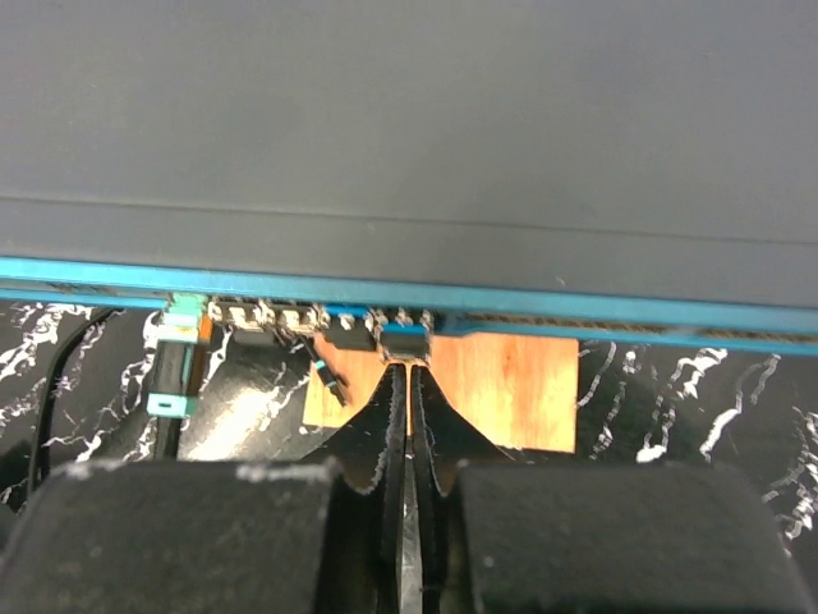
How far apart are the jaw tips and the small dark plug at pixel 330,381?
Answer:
27 cm.
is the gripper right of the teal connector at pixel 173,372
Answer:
Yes.
